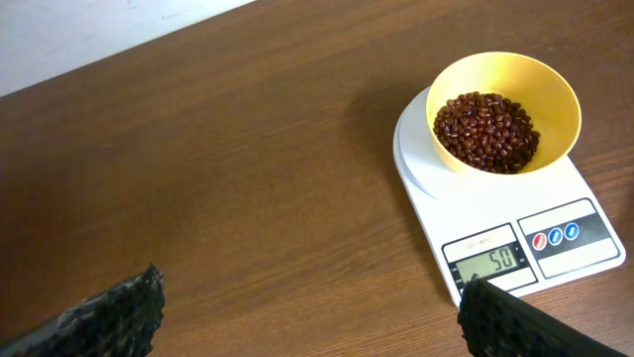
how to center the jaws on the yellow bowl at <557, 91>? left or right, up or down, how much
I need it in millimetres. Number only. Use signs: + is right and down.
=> (206, -19)
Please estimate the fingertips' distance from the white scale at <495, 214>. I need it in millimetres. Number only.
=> 263
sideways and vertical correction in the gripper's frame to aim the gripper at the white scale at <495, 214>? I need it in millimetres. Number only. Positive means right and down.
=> (167, 89)
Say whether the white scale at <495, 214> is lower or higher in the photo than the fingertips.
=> higher
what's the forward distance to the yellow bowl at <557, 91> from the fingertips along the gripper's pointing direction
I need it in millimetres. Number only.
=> 208
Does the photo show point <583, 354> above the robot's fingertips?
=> no
